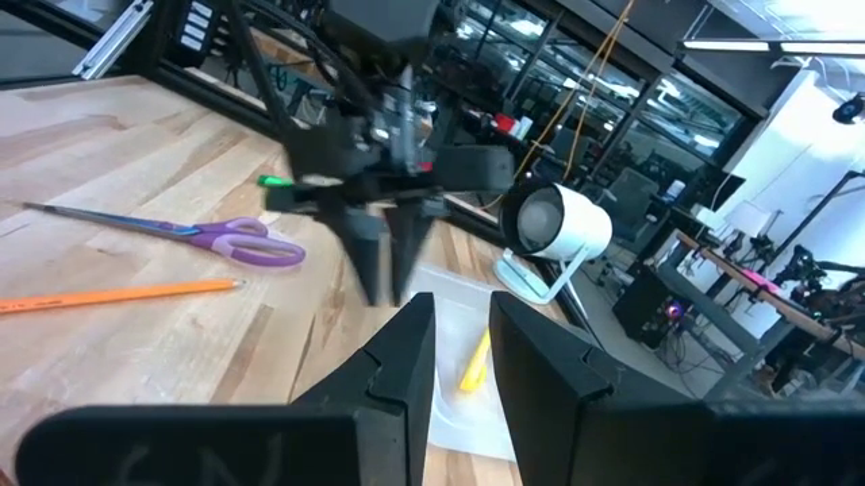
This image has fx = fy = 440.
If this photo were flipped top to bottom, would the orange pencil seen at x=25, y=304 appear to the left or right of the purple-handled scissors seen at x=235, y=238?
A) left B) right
A
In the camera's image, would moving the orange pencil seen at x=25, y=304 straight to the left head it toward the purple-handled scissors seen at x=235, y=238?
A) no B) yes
A
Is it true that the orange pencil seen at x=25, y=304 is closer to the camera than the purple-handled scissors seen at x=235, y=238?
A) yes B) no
A
